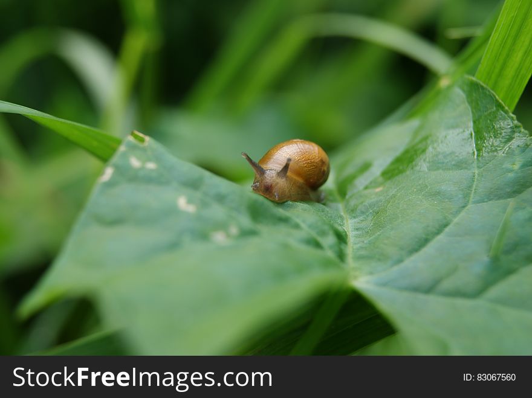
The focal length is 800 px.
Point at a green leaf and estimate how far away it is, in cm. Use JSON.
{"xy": [189, 255], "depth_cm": 10.4}
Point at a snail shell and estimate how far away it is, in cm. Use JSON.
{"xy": [291, 171], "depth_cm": 14.9}
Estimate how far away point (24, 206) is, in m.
0.22
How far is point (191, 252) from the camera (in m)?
0.10
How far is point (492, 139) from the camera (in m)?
0.13
